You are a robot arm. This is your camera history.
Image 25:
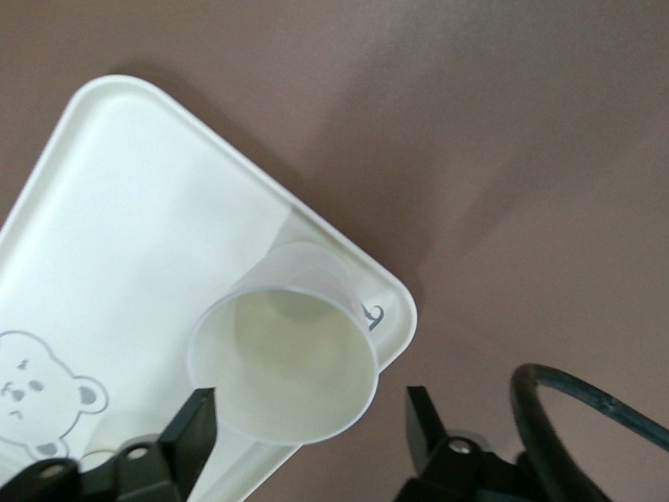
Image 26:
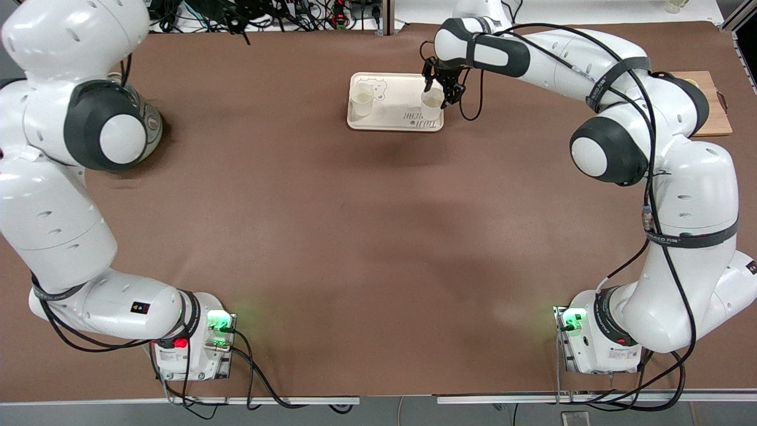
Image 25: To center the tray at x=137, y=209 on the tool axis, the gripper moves 101 mm left and 76 mm up.
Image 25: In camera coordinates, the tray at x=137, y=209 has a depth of 227 mm.
